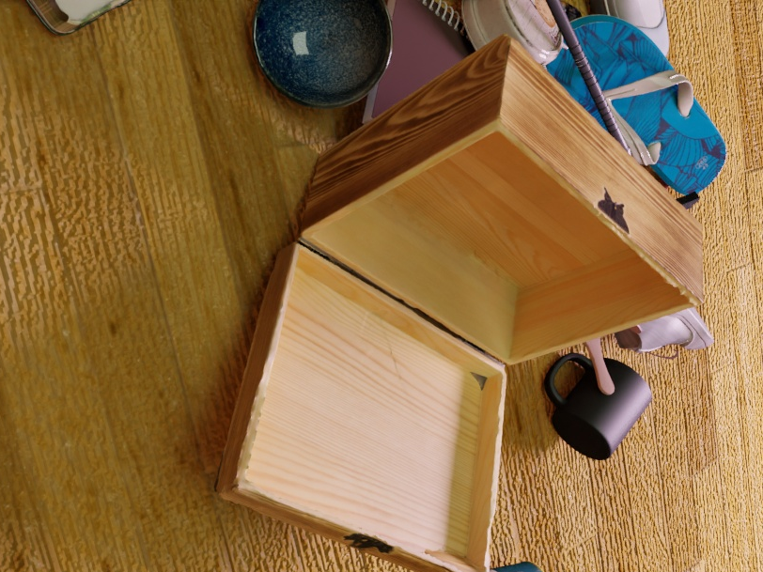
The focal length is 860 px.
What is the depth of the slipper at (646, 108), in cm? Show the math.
Edges: (571, 22), (717, 175)
Real span across the line of sight: about 23.7 cm
Span in pixels = sqrt((717 - 571)^2 + (175 - 22)^2) = 211 px
Depth = focal length * real span / span in pixels = 860 * 23.7 / 211 = 96.6 cm
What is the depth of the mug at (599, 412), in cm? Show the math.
Edges: (547, 371), (629, 431)
Real span across the line of sight: about 11.5 cm
Span in pixels = sqrt((629 - 547)^2 + (431 - 371)^2) = 102 px
Depth = focal length * real span / span in pixels = 860 * 11.5 / 102 = 97.0 cm
